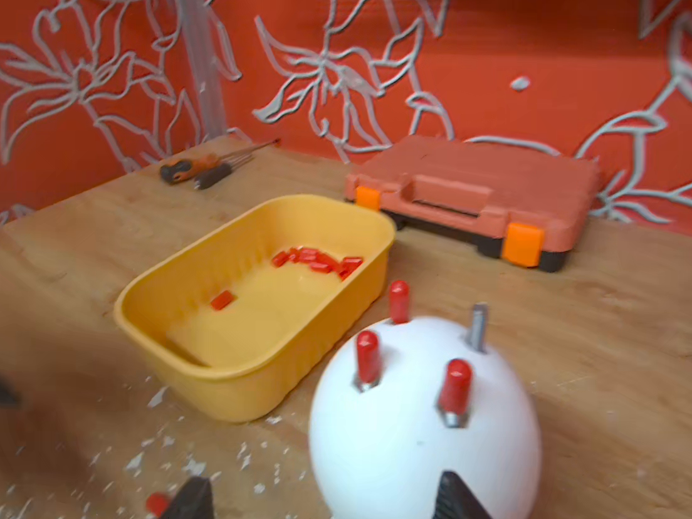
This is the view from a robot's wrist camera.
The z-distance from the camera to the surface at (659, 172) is 53.0 centimeters.
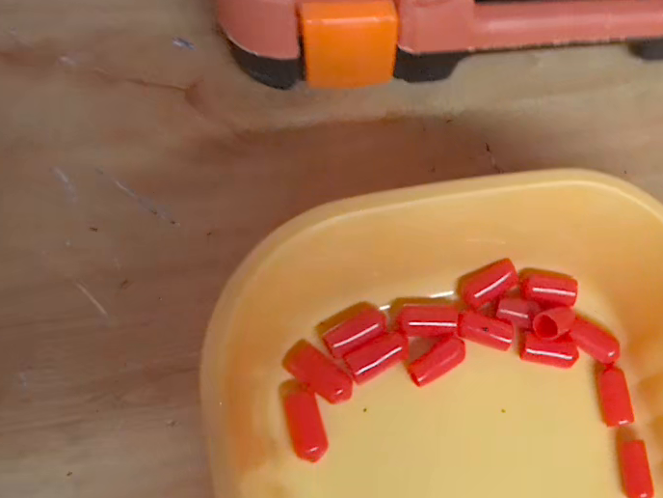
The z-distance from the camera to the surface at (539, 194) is 21.1 centimeters.
